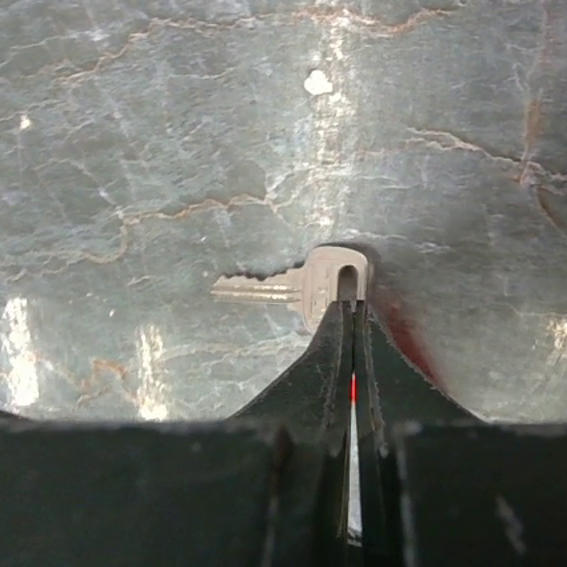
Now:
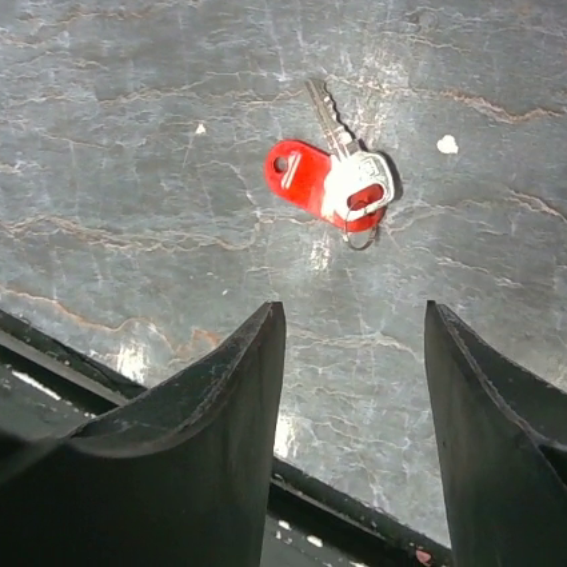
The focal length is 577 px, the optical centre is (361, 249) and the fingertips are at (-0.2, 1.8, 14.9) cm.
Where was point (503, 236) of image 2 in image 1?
[414, 190]
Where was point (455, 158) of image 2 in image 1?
[331, 98]
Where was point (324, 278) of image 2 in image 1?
[216, 278]
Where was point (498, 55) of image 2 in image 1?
out of view
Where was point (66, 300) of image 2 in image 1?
out of view
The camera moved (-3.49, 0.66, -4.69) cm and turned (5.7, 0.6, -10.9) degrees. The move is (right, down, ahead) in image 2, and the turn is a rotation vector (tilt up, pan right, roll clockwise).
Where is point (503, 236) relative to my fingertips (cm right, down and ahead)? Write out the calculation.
Match in image 1: (414, 190)
Lens distortion: small
With the camera's turn undone = (414, 190) rotated by (-5.7, -0.6, 10.9) degrees = (412, 258)
Parallax in x = 412 - 503 = -91 px
Pixels from centre = 412 - 361 = 51 px
Depth = (focal length × move right - pixels from centre × move ahead) / parallax = (577 × (-3.49) - 51 × (-4.69)) / (-91) = (-2013.73 - (-239.19)) / (-91) = -1774.54 / (-91) = 19.5 cm
Right of the camera = (x - centre x) × depth / focal length = (503 - 361) × 19.5 / 577 = 4.8 cm
Down from the camera = (y - centre y) × depth / focal length = (236 - 249) × 19.5 / 577 = -0.4 cm
From the fingertips = (right, down, depth) - fingertips = (4.8, -0.4, 19.5) - (-0.2, 1.8, 14.9) = (5.0, -2.2, 4.6) cm
Is that point where the fingertips would close? no
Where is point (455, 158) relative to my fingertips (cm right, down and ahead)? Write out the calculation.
Match in image 1: (331, 98)
Lens distortion: small
With the camera's turn undone = (331, 98) rotated by (-5.7, -0.6, 10.9) degrees = (349, 154)
Parallax in x = 349 - 455 = -106 px
Pixels from centre = 349 - 361 = -12 px
Depth = (focal length × move right - pixels from centre × move ahead) / parallax = (577 × (-3.49) - (-12) × (-4.69)) / (-106) = (-2013.73 - 56.28) / (-106) = -2070.01 / (-106) = 19.5 cm
Right of the camera = (x - centre x) × depth / focal length = (455 - 361) × 19.5 / 577 = 3.2 cm
Down from the camera = (y - centre y) × depth / focal length = (158 - 249) × 19.5 / 577 = -3.1 cm
From the fingertips = (right, down, depth) - fingertips = (3.2, -3.1, 19.5) - (-0.2, 1.8, 14.9) = (3.4, -4.9, 4.6) cm
Is that point where the fingertips would close? no
